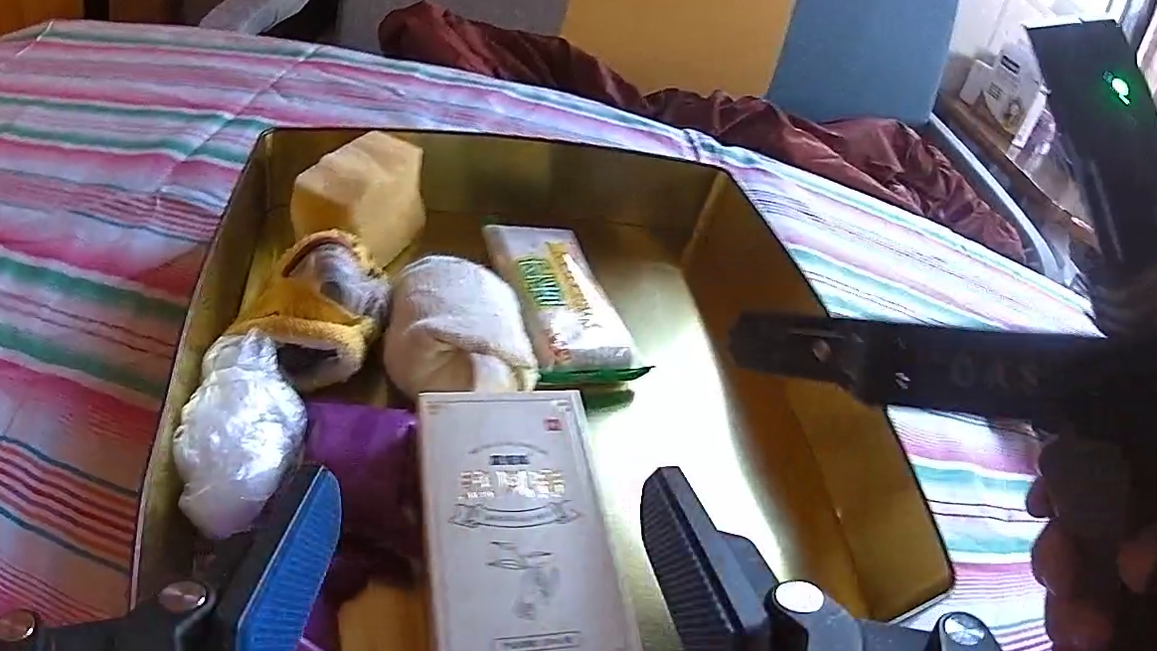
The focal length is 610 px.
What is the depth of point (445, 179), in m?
0.338
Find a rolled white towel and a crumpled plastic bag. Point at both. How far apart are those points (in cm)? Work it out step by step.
Rolled white towel: pixel (448, 324), depth ≈ 22.3 cm
Crumpled plastic bag: pixel (235, 443), depth ≈ 17.9 cm
Difference across the image ≈ 7.5 cm
Depth difference = 22.3 - 17.9 = 4.4 cm
Distance = √(difference across the image² + depth difference²) = √(7.5² + 4.4²) = 8.7 cm
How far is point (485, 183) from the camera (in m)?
0.344
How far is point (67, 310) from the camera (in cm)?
25.4
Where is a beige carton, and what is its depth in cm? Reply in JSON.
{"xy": [528, 533], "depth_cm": 15.7}
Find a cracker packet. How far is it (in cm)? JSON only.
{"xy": [563, 299], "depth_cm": 28.3}
